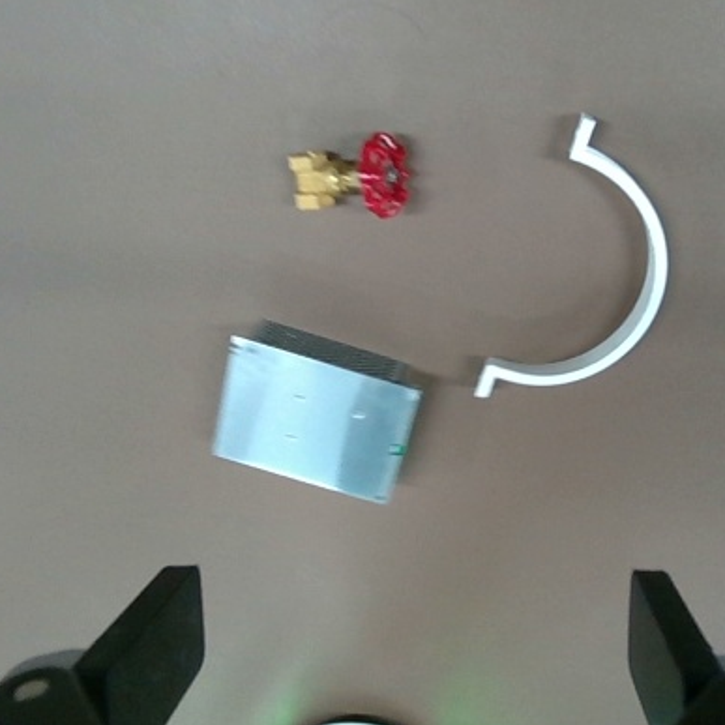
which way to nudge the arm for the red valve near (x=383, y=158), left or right For the red valve near (x=383, y=158), it's left.
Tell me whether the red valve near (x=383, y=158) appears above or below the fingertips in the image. In the image, the red valve near (x=383, y=158) is above the fingertips.
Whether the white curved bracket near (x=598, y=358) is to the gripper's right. Yes.
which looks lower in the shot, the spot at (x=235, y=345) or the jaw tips The jaw tips are lower in the shot.
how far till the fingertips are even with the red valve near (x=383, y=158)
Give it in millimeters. Approximately 286 millimeters.
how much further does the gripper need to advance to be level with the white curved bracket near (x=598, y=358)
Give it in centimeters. About 33.3 centimeters.
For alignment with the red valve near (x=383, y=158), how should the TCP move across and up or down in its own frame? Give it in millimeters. It's 37 millimeters to the left and 143 millimeters up in the gripper's frame.
